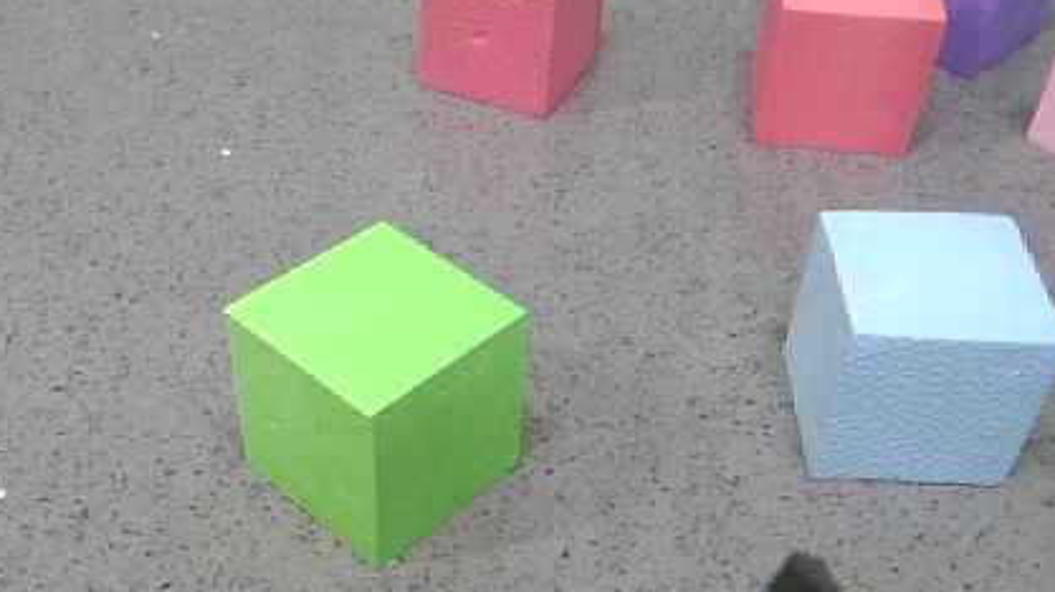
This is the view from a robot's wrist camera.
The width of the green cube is 4 inches.
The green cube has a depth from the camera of 13 inches.
